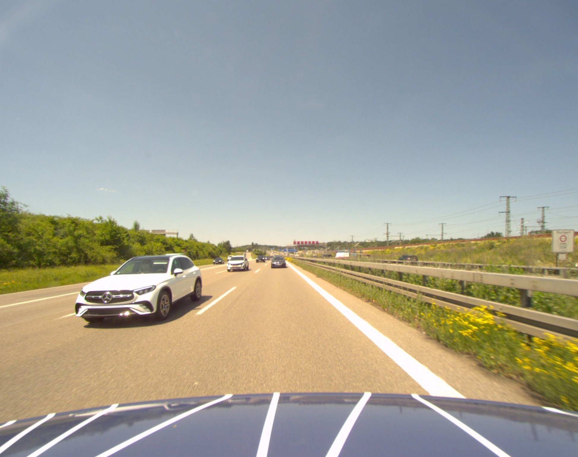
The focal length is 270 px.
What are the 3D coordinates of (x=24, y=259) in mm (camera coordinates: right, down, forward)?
(-22878, 2686, 22106)

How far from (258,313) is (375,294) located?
3570mm

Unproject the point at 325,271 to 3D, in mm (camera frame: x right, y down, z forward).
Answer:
(2281, 2804, 17069)

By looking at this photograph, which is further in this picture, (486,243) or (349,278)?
(486,243)

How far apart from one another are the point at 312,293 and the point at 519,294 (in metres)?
7.75

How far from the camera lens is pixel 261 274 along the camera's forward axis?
2192 centimetres

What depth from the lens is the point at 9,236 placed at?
24435 millimetres

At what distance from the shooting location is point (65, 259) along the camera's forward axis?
992 inches

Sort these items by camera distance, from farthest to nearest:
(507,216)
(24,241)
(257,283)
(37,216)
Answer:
(507,216)
(37,216)
(24,241)
(257,283)

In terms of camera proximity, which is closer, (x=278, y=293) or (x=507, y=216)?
(x=278, y=293)

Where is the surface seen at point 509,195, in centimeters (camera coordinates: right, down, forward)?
(4426, -618, 5739)

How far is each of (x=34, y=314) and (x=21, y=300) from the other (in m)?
4.69

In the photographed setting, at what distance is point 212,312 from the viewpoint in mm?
7779

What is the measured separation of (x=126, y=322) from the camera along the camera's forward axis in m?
6.70

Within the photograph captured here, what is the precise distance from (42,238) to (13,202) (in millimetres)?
3802

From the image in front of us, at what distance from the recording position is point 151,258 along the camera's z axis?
1718 inches

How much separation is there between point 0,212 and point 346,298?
2968 cm

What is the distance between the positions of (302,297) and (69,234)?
28248 mm

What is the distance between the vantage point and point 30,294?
13.2 meters

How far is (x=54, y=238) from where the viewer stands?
1057 inches

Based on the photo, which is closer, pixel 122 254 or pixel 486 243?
pixel 122 254

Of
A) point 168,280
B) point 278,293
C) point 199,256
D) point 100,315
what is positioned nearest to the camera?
point 100,315

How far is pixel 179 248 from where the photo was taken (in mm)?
60262
